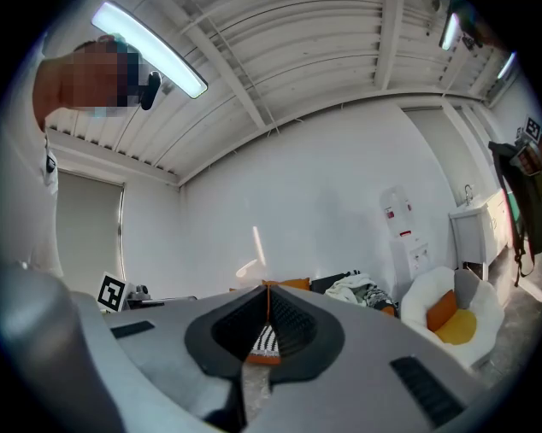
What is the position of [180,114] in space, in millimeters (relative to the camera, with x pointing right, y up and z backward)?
(-1083, 1245, -1134)

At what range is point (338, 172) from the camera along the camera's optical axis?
1359mm

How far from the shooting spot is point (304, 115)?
1.612 meters

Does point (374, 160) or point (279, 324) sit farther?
point (374, 160)

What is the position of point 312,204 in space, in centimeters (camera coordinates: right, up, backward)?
(46.7, 13.6, -141.6)

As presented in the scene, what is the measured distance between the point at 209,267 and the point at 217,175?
1.470m

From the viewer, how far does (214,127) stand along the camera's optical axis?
151.3cm

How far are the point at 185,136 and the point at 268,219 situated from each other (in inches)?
65.39

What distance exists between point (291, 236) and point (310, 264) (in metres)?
0.374

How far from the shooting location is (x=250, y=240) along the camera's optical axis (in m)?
1.617

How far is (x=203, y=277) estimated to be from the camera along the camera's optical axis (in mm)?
1797

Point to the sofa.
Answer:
(388, 312)

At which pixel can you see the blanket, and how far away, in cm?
(348, 286), 89.6 cm

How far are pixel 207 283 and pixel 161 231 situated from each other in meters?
1.077

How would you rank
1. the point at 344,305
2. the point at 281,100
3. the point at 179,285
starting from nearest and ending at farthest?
1. the point at 344,305
2. the point at 281,100
3. the point at 179,285

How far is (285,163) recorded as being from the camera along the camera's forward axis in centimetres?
159.7

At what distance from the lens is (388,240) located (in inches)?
42.24

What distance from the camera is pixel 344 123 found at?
1.390m

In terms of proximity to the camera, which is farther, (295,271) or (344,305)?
(295,271)
